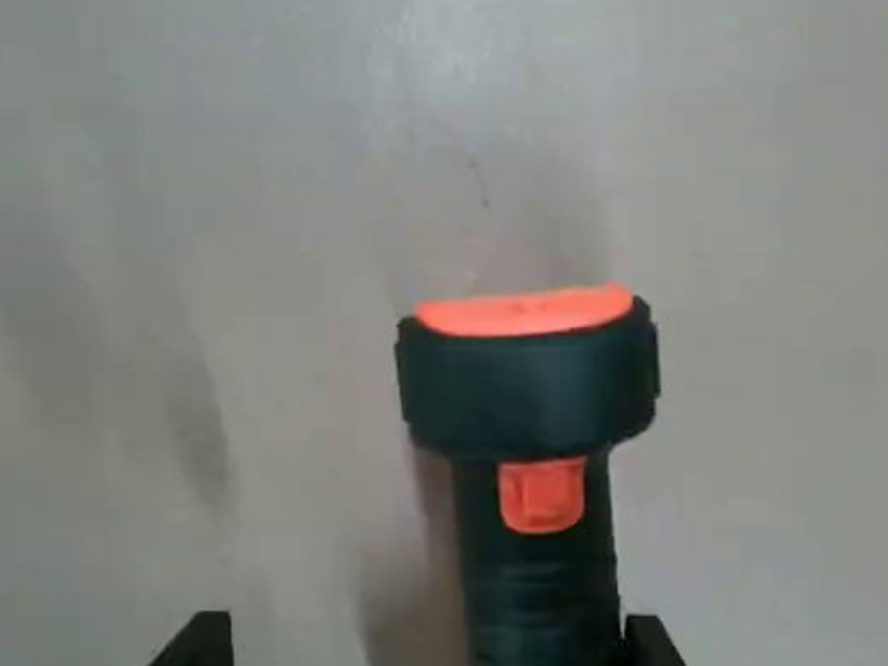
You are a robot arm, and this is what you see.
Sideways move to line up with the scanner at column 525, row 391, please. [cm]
1.9 cm to the right
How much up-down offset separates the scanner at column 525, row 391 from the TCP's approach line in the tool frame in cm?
5.9 cm up
